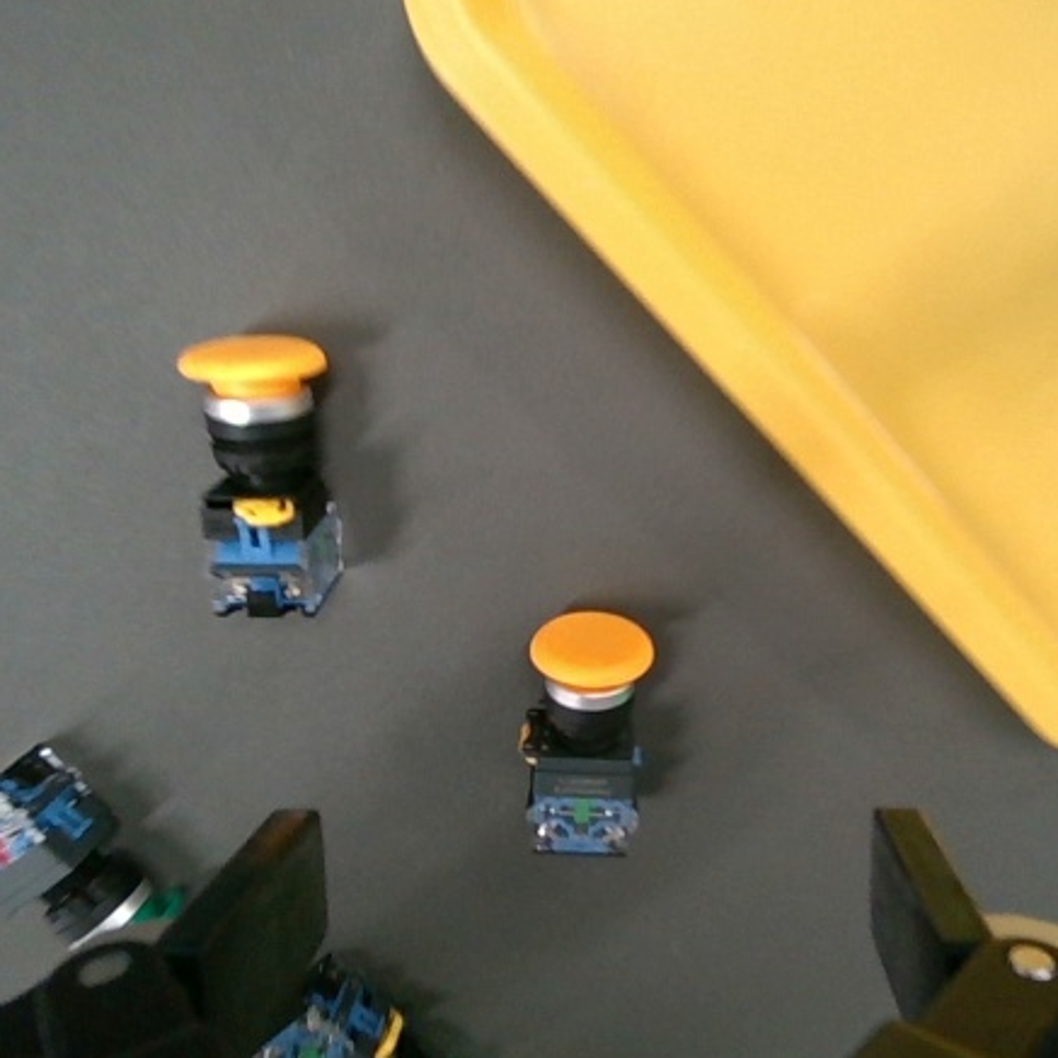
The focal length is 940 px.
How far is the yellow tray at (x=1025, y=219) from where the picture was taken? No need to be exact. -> It's about 28 cm away.
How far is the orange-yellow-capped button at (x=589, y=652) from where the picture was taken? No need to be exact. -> It's about 30 cm away.
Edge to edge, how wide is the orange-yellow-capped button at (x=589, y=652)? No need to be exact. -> I'd put it at 4 cm.
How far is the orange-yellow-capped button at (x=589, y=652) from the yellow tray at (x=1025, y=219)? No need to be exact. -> About 19 cm, straight-line.
